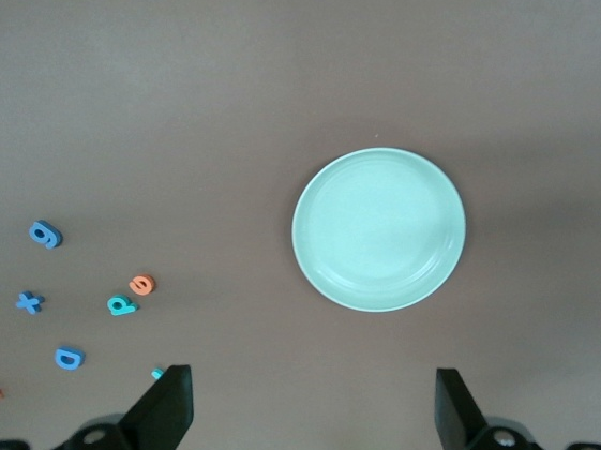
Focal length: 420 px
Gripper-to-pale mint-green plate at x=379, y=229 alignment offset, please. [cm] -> right: 5.5 / up: 1.7
